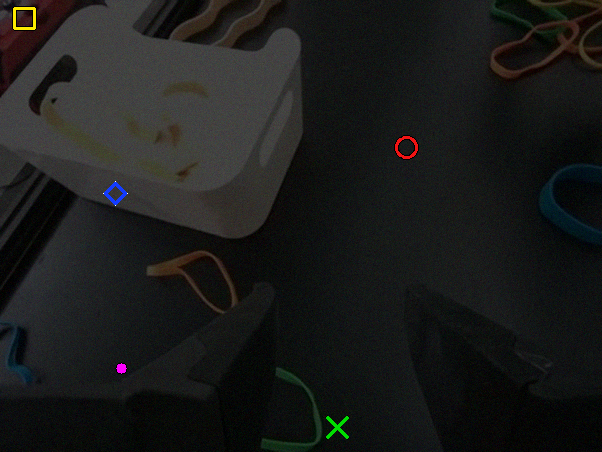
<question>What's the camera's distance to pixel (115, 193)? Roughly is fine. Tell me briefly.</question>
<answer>About 29 cm.</answer>
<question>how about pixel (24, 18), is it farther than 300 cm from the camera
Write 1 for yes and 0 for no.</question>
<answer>0</answer>
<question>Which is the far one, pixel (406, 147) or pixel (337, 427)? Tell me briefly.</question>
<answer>Looks like pixel (406, 147).</answer>
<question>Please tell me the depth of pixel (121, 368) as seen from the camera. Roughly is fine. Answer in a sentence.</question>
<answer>The camera is 27 cm from pixel (121, 368).</answer>
